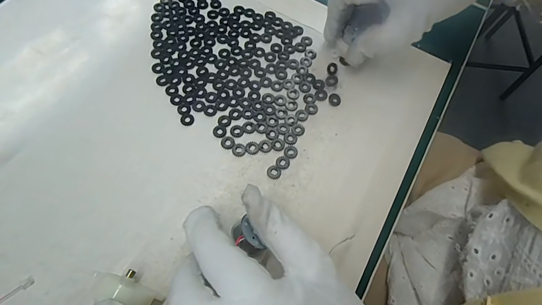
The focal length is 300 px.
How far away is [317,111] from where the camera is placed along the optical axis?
251 millimetres

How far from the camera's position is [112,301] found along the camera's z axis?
154 millimetres

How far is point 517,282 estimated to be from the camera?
0.680 ft

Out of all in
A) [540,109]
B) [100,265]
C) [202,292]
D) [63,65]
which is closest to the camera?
[202,292]

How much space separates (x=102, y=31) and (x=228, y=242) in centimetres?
22.7

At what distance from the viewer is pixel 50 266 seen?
19.3 centimetres

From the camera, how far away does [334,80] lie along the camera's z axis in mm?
256

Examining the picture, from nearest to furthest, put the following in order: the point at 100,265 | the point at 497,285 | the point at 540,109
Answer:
the point at 100,265 < the point at 497,285 < the point at 540,109

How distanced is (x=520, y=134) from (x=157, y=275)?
4.612 ft

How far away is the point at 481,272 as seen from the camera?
9.58 inches

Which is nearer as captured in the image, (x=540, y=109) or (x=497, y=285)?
(x=497, y=285)

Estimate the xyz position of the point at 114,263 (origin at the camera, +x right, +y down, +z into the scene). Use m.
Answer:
(-0.102, 0.072, 0.196)

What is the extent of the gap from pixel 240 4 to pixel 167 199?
0.650 feet

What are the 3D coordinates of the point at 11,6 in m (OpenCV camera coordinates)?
(-0.233, -0.131, 0.270)

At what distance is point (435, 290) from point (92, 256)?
0.326 m

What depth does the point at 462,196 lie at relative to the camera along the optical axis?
1.120 ft

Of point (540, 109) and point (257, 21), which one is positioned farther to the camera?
point (540, 109)

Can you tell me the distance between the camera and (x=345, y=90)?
10.30 inches

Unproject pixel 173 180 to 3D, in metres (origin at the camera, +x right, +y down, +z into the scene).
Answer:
(-0.072, 0.021, 0.221)

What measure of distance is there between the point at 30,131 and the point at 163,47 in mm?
122

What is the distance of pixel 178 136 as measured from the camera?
0.234 meters

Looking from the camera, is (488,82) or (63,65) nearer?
(63,65)

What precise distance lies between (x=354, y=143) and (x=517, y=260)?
0.461 ft
